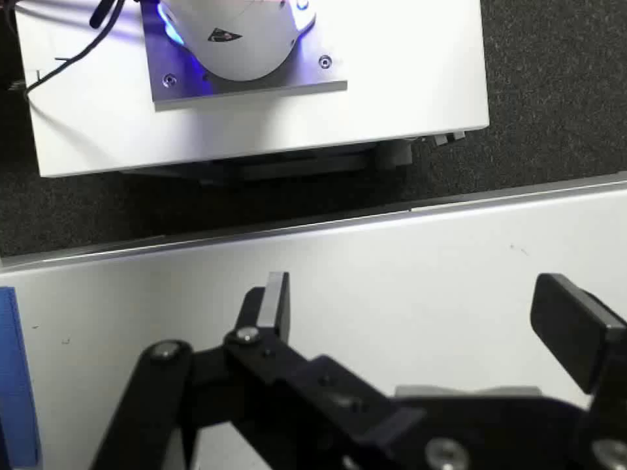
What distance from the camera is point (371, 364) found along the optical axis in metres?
0.45

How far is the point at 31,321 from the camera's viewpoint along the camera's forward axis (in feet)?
1.55

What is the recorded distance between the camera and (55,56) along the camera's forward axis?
0.45m

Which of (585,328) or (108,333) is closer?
(585,328)

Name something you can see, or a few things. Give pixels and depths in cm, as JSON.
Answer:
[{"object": "white worktop", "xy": [407, 339], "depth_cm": 44.3}]

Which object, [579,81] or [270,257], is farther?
[579,81]

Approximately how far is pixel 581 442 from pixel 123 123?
0.47m

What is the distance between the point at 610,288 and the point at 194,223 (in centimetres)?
101.8

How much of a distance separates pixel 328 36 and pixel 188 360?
0.39 meters

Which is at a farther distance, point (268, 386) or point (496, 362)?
point (496, 362)

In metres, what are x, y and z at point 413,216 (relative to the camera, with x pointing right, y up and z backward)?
(0.098, 0.018, -0.437)

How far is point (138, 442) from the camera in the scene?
0.08 metres

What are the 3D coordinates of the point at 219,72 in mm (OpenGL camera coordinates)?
(-88, 153, -420)

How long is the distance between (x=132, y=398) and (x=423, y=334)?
1.259 ft

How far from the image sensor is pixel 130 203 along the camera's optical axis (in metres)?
1.24

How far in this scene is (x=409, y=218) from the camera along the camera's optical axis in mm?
436

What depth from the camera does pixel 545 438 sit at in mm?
77

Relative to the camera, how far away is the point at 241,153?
1.463ft
